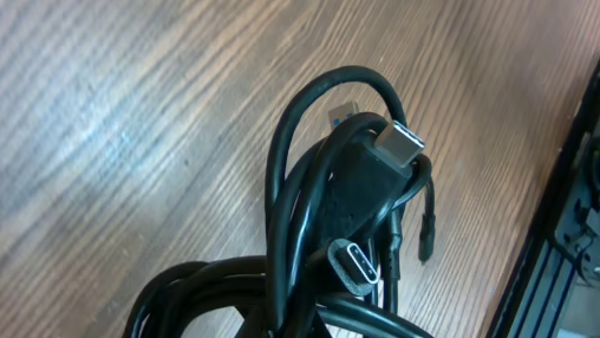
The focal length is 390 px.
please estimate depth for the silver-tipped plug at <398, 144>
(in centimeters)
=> It's roughly 11.8 cm from the lens.
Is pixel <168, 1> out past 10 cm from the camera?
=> yes
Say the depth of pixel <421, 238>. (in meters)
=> I'd estimate 0.326 m.
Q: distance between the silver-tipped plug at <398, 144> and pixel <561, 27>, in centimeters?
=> The distance is about 42.6 cm.
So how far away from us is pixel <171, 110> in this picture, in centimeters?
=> Looks like 24.9 cm.
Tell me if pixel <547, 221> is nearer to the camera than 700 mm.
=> yes
